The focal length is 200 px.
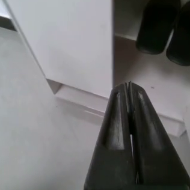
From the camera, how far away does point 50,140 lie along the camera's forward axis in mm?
771

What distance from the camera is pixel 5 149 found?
0.777 m

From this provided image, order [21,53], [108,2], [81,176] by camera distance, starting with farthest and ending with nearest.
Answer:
[21,53]
[81,176]
[108,2]

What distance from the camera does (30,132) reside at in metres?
0.802

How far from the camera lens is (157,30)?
511mm

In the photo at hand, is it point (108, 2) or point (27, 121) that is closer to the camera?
point (108, 2)

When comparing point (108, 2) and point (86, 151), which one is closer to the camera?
point (108, 2)

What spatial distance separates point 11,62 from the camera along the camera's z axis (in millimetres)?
1007

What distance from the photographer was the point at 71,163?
0.717 m

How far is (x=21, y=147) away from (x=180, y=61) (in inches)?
25.17

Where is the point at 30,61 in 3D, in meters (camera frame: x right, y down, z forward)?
(-0.309, -0.165, 0.996)

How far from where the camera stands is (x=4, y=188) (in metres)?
0.716

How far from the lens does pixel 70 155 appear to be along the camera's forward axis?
0.733 meters

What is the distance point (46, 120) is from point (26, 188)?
256 mm

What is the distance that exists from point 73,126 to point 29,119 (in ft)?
0.629

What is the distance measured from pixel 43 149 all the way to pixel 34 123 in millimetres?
125

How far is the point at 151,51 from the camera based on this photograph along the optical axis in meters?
0.489

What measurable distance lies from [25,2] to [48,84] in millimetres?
437

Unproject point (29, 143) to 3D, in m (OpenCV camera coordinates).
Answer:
(-0.251, 0.186, 0.778)

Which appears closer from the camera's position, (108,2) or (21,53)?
(108,2)

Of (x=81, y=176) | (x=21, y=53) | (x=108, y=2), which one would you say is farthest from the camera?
(x=21, y=53)

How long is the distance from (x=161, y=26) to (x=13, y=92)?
697 millimetres

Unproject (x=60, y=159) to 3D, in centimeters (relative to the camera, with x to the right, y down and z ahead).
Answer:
(-12.5, 23.4, 73.0)
